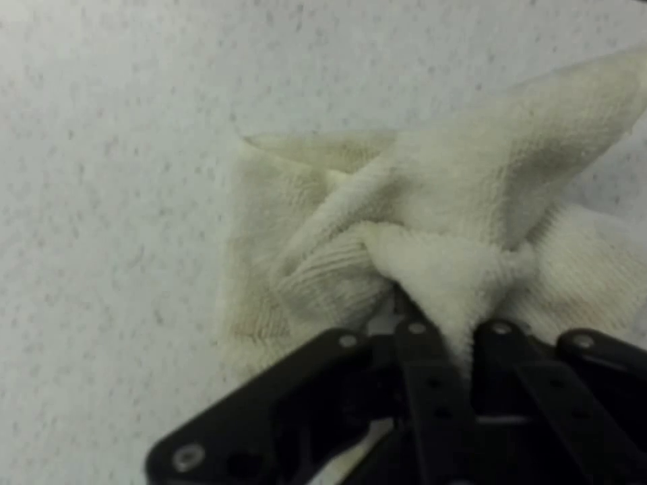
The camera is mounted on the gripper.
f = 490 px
The table seen at (51, 235) — depth?
Answer: roughly 0.177 m
How far away does the cloth seen at (441, 182) sit from the point where this was shot?
Answer: roughly 0.136 m
Measure how far the table seen at (51, 235) and the cloth seen at (441, 182) are from each other.
Answer: roughly 0.136 m
Where along the depth axis is the spot at (224, 360), counting from the camera?
Answer: roughly 0.180 m
The spot at (192, 120) — depth?
Answer: roughly 0.175 m
Please identify which of the spot at (580, 459) and the spot at (81, 148) is nearest the camera.
Answer: the spot at (580, 459)
I'd like the distance from the camera to the spot at (559, 67).
Answer: roughly 0.177 m
